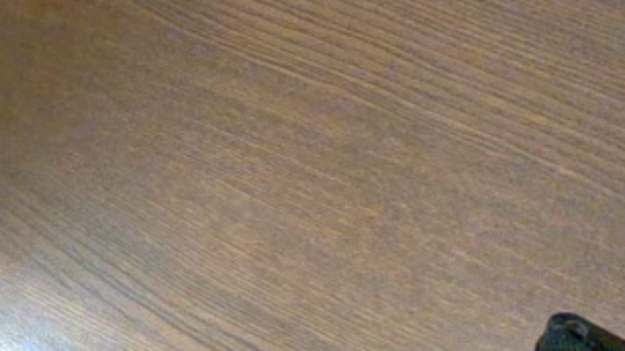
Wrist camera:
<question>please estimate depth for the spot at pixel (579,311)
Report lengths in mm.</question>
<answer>364 millimetres</answer>
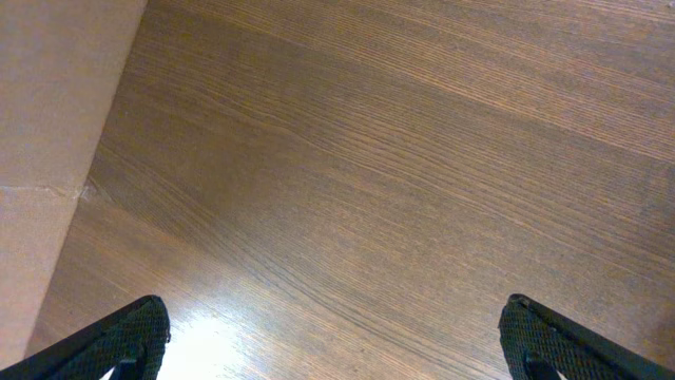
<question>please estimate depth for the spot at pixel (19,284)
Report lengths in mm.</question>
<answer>463 millimetres</answer>
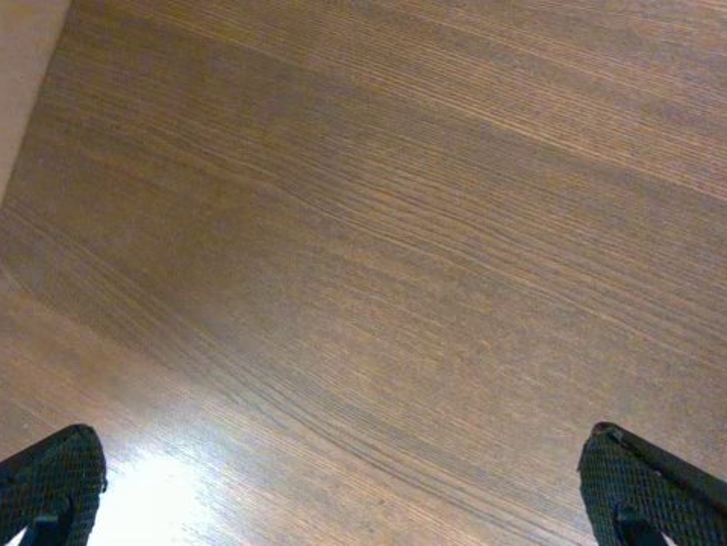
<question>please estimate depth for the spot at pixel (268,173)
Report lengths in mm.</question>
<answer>404 millimetres</answer>
